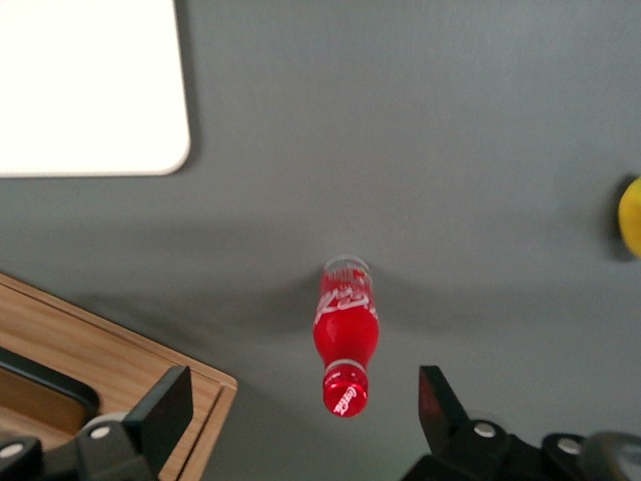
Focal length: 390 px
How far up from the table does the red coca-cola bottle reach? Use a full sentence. The red coca-cola bottle stands 18.2 centimeters high.
